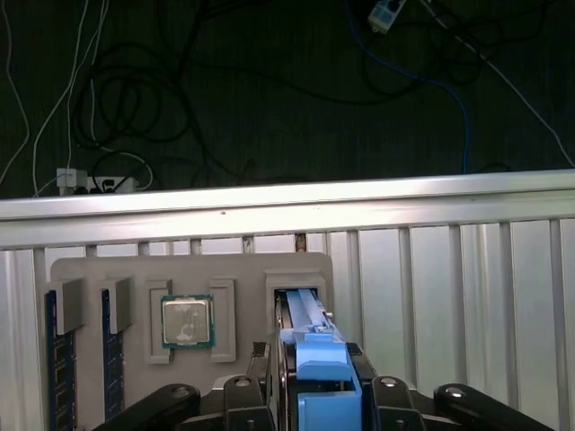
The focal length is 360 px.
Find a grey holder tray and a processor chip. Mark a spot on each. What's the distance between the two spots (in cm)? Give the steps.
Grey holder tray: pixel (118, 270), depth ~ 26.2 cm
Processor chip: pixel (187, 320), depth ~ 25.1 cm
Offset across the image ~ 6.4 cm
Depth offset = 26.2 - 25.1 = 1.1 cm
Straight-line distance = sqrt(offset across the image**2 + depth offset**2) = sqrt(6.4**2 + 1.1**2) = 6.5 cm
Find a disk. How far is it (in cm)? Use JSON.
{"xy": [305, 314], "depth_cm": 17.3}
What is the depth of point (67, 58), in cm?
110.0
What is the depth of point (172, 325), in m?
0.251
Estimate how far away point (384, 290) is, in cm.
27.4
